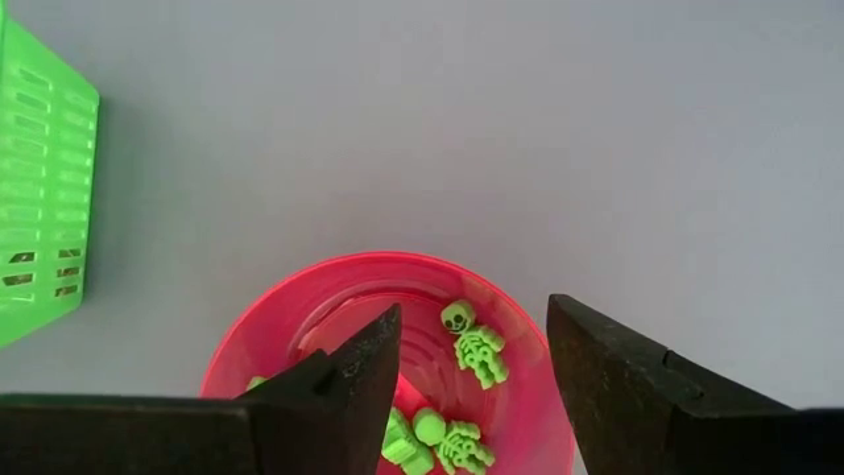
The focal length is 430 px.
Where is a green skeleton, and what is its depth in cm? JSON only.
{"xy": [479, 345], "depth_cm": 15.8}
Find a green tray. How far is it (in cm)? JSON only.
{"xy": [48, 96], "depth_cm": 13.8}
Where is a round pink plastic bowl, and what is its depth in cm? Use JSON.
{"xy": [330, 298], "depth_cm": 16.6}
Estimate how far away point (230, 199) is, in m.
0.174
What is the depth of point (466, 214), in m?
0.179
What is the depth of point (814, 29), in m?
0.185
